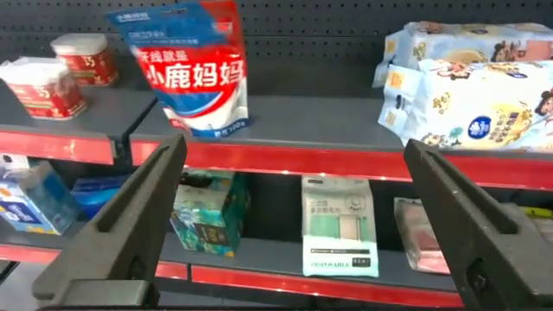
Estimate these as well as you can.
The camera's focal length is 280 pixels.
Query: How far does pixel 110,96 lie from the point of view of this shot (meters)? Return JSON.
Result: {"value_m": 0.514}
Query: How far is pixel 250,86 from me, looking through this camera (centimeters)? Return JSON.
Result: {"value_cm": 54.4}
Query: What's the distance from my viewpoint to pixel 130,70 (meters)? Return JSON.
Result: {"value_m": 0.598}
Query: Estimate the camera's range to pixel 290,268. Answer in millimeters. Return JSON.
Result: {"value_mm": 668}
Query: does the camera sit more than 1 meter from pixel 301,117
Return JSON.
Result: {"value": false}
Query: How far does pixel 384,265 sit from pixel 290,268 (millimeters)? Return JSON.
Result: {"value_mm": 225}
